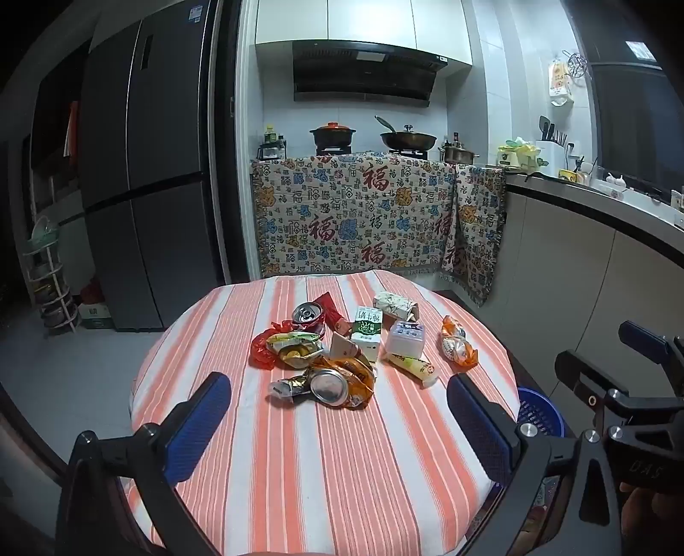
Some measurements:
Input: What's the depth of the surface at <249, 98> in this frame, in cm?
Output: 90.6 cm
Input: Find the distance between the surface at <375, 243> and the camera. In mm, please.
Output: 1252 mm
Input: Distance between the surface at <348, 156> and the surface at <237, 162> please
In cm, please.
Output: 49.0 cm
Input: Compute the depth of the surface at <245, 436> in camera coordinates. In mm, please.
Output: 291 mm
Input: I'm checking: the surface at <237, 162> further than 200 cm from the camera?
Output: No
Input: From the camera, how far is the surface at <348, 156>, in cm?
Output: 105.8 cm
